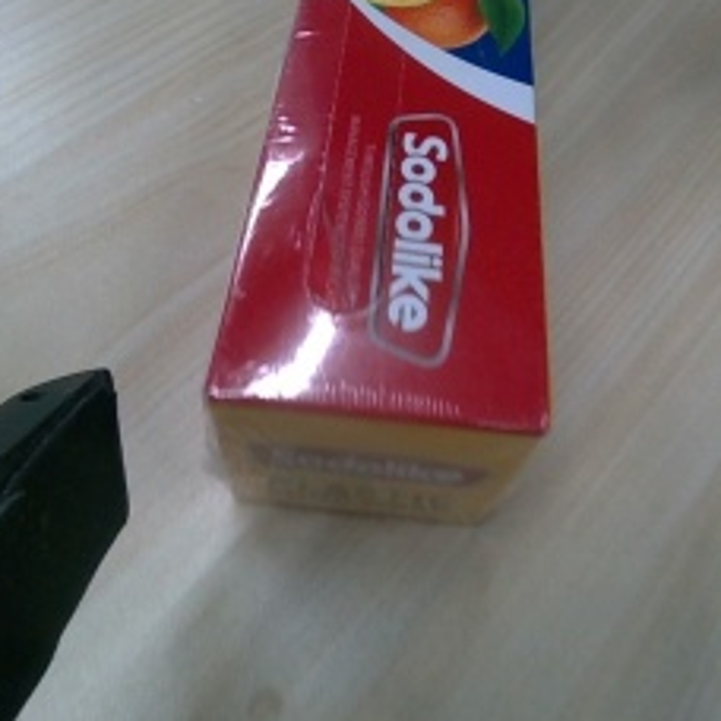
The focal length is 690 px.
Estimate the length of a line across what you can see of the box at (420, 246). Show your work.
Real size ≈ 5.1 cm
Edges: (241, 246), (539, 246)
Apparent size = 539 - 241 = 298 px
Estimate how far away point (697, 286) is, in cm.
18.3
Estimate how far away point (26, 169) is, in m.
0.184
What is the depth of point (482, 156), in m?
0.127
